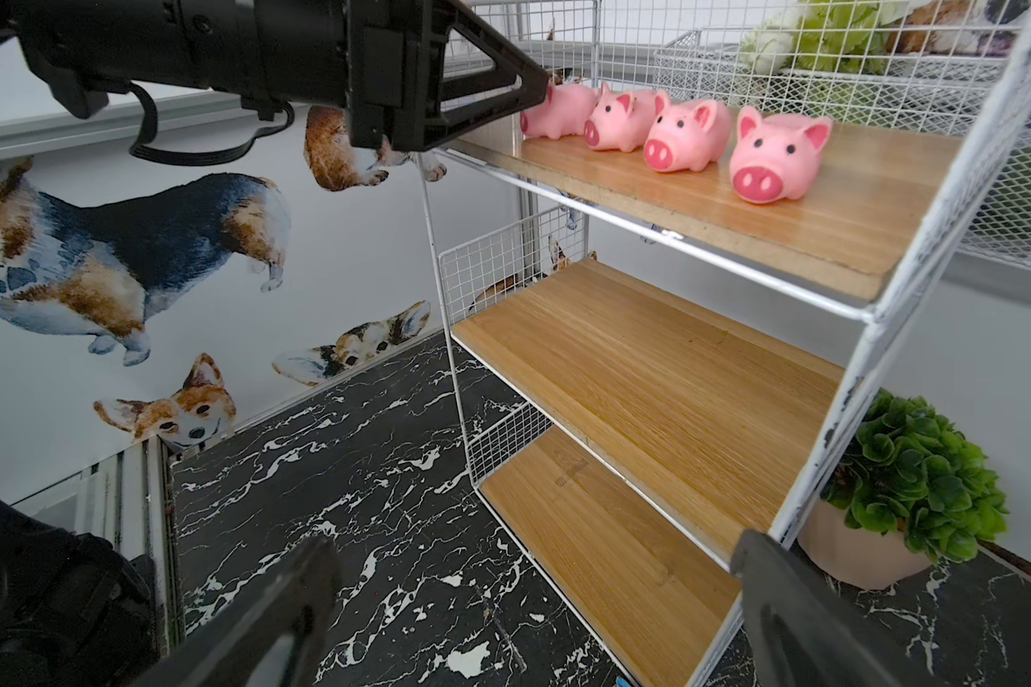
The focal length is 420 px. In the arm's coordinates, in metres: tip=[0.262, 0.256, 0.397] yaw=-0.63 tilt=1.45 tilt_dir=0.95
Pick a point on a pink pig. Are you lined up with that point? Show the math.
Pink pig: pixel (777, 151)
Spot straight below the gripper: below the picture
Offset right in the picture ≈ 0.093 m
Offset up in the picture ≈ 0.114 m
Picture right, in the arm's axes = (cos(yaw), sin(yaw)) = (cos(-0.63), sin(-0.63)) = (0.808, -0.589)
Picture up, in the arm's axes = (-sin(yaw), cos(yaw)) = (0.589, 0.808)
Move = offset right × picture right + offset up × picture up = 0.093 × (0.808, -0.589) + 0.114 × (0.589, 0.808) = (0.142, 0.037) m
New position = tip + move = (0.262, 0.256) + (0.142, 0.037) = (0.404, 0.293) m
Length of the move = √(0.142² + 0.037²) = 0.147 m
Lined up (within 0.02 m)? 0.147 ≥ 0.02, so no
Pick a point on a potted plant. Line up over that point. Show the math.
Potted plant: pixel (911, 487)
Spot straight below the gripper: below the picture
Offset right in the picture ≈ 0.287 m
Offset up in the picture ≈ 0.162 m
Picture right, in the arm's axes = (cos(yaw), sin(yaw)) = (cos(-0.63), sin(-0.63)) = (0.808, -0.589)
Picture up, in the arm's axes = (-sin(yaw), cos(yaw)) = (0.589, 0.808)
Move = offset right × picture right + offset up × picture up = 0.287 × (0.808, -0.589) + 0.162 × (0.589, 0.808) = (0.327, -0.038) m
New position = tip + move = (0.262, 0.256) + (0.327, -0.038) = (0.589, 0.218) m
Length of the move = √(0.327² + (-0.038)²) = 0.329 m
Lined up before moving (within 0.02 m)? 0.329 ≥ 0.02, so no
